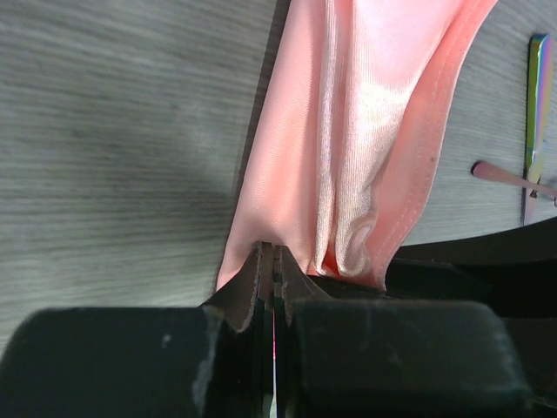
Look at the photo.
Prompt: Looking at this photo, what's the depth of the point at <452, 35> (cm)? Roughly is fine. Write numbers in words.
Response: Fifteen centimetres.

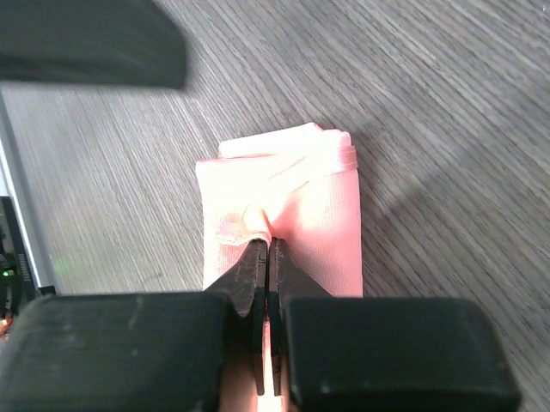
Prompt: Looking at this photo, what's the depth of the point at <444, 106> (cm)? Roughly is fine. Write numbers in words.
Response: Twelve centimetres.

